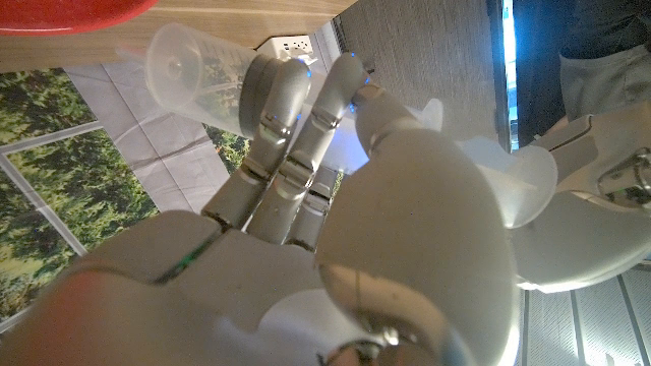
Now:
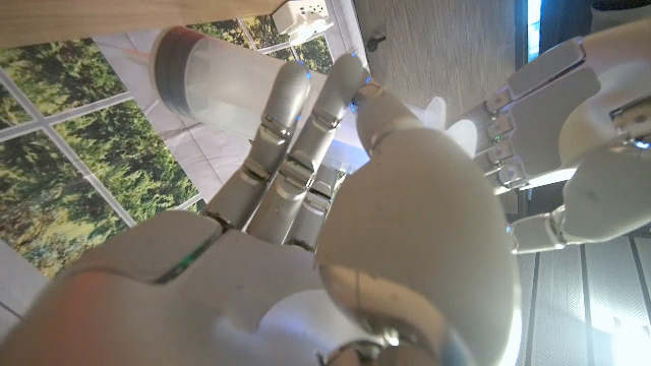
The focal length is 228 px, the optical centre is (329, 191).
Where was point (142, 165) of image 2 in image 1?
[107, 196]
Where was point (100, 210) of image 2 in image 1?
[52, 245]
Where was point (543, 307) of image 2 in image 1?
[536, 341]
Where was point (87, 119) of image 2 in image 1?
[48, 148]
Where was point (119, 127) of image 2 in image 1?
[84, 157]
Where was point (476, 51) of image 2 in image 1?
[459, 85]
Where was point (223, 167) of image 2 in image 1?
[197, 197]
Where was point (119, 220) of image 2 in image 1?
[74, 255]
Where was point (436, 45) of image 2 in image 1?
[422, 78]
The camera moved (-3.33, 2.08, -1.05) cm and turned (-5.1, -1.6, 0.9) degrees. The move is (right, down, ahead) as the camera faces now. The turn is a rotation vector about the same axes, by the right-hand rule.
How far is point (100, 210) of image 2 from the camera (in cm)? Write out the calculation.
Same point in image 1: (52, 245)
Lens distortion: small
With the camera's turn undone = (52, 245) rotated by (5.1, 1.6, -0.9) degrees = (72, 227)
Disparity in x = 72 - 100 = -28 px
Pixels from centre = 72 - 329 = -257 px
Depth = (focal length × move right - pixels from centre × move ahead) / disparity = (228 × (-3.33) - (-257) × (-1.05)) / (-28) = (-759.24 - 269.85) / (-28) = -1029.09 / (-28) = 36.8 cm
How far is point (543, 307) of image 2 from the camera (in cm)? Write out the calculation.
Same point in image 1: (536, 341)
Lens distortion: small, but non-square pixels can throw off triangulation
Depth by eye ≈ 121.1 cm
